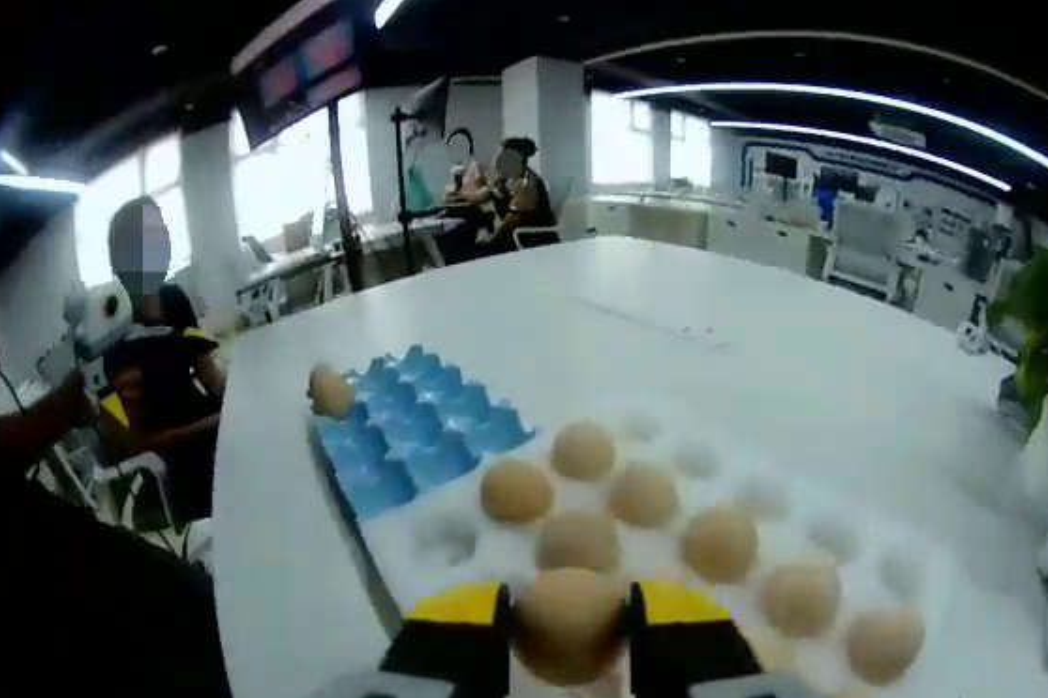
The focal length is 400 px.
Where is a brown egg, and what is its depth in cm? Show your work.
Location: (517, 490)
Endpoints: (481, 490), (553, 490)
Size in pixels = 553 − 481 = 72 px
True size ≈ 4.1 cm
Depth = focal length × true size / size in pixels = 400 × 4.1 / 72 = 22.8 cm
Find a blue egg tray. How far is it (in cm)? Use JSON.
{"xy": [421, 424], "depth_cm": 30.1}
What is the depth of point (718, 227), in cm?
249.2
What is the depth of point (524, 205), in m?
2.17
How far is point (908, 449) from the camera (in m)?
0.29
